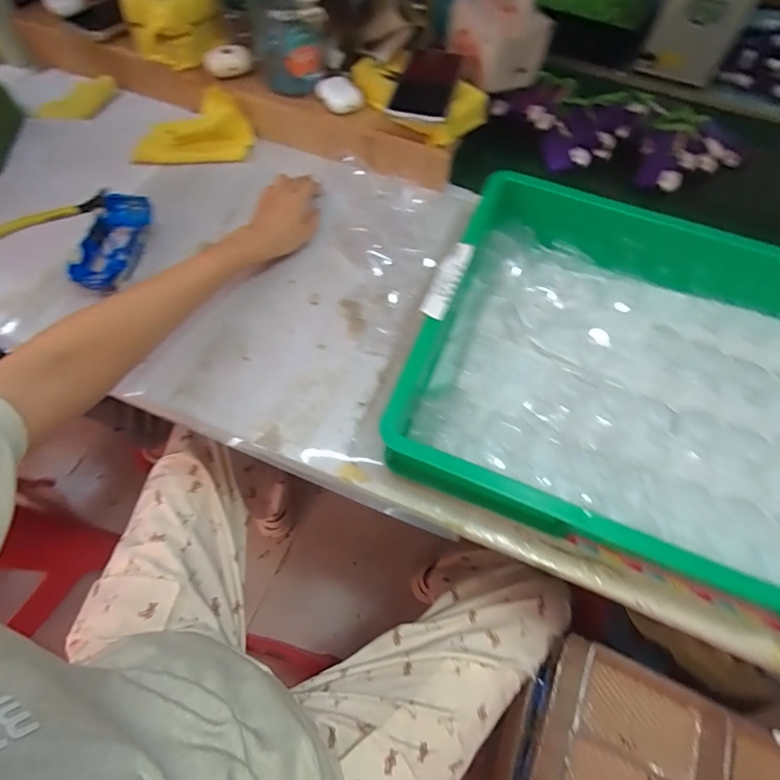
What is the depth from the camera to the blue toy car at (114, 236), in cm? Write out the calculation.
Edge pixels: (132, 195), (92, 291)
Real size across the view ≈ 12.2 cm
Apparent size = sqrt((132 - 92)^2 + (291 - 195)^2) = 104 px
Focal length ≈ 450 px
Depth = focal length * real size / apparent size = 450 * 12.2 / 104 = 52.8 cm
